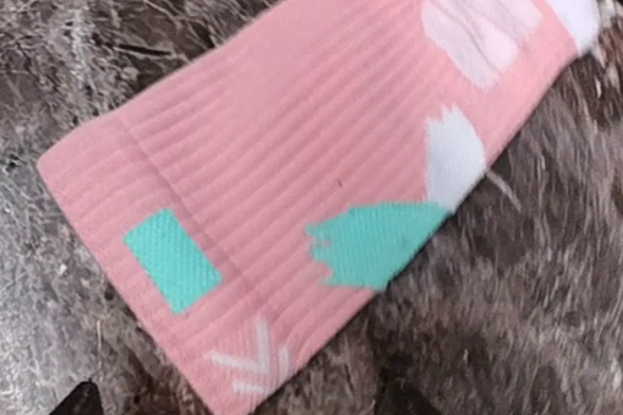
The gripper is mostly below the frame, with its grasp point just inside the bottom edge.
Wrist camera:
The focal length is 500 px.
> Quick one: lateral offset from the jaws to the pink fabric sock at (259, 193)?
0.004 metres to the right.
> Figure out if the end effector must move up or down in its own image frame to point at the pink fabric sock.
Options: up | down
up
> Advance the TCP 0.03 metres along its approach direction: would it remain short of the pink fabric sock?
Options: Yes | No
Yes
